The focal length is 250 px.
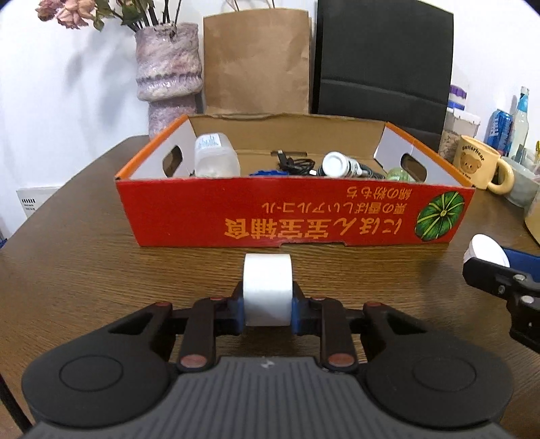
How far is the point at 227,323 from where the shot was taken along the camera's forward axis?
0.316 ft

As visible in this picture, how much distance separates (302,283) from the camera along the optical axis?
0.616 ft

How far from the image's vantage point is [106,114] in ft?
1.71

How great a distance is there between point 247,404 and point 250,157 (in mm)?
371

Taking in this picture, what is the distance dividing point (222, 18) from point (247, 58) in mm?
108

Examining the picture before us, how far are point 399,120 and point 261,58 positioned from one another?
27.6cm

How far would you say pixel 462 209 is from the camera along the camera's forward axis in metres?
0.20

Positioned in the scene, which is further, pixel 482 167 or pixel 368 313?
pixel 482 167

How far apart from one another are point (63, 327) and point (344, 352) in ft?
0.66

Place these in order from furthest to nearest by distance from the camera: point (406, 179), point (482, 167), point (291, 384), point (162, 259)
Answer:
point (482, 167), point (406, 179), point (162, 259), point (291, 384)

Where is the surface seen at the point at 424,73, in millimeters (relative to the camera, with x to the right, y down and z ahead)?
(278, -270, 325)

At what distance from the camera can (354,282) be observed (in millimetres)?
188

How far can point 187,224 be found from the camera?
197mm

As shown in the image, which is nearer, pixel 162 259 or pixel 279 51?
pixel 162 259

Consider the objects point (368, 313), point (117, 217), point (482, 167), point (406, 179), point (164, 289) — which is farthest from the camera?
point (482, 167)

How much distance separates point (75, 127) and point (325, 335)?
31.93 inches

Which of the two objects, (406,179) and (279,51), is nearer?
(406,179)

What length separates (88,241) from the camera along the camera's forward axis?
21.8 centimetres

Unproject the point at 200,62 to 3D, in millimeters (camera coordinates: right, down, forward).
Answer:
(-133, -320, 409)

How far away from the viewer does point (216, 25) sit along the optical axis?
367 mm

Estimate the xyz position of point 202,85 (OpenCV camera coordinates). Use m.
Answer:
(-0.130, -0.274, 0.427)

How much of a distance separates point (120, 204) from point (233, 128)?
20.2 centimetres

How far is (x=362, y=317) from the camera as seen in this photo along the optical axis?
0.303 ft
